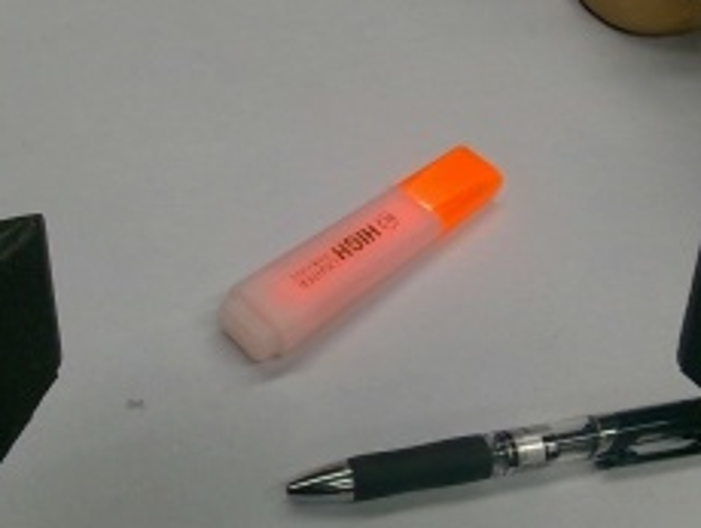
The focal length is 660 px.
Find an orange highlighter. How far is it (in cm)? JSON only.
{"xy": [367, 251], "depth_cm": 20.7}
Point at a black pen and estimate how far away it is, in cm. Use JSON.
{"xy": [510, 450], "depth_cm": 17.9}
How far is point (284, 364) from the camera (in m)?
0.194
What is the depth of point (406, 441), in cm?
18.5
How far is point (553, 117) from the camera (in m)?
0.299
